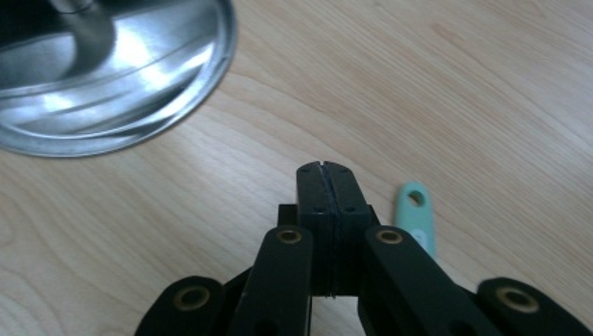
**Not the pixel distance, the real one: how far is the spot at (252, 51) from the spot at (154, 315)? No need to be exact.**
My estimate is 146 millimeters.

**So how far away from us is the spot at (375, 74) in this picture? No need to be exact.**
The depth is 166 millimeters.

**Please compute the straight-line distance between the spot at (274, 161) and the spot at (395, 235). No need to be exact.**
They're about 80 millimeters apart.

**I'd like the distance from the camera to the spot at (431, 51). No need to be exact.**
Maybe 175 millimeters.

**camera to the spot at (505, 116) distance pls
No need to be exact.**
Close to 162 millimeters.

**How far back from the lens is the spot at (252, 51)? No need to be exact.**
The spot at (252, 51) sits about 166 millimeters away.

**Estimate the distance from the camera to the spot at (154, 315). No need to be exact.**
Looks like 50 millimeters.

**Please report the distance between the lens and the spot at (395, 235). No need to be exact.**
Somewhere near 72 millimeters.

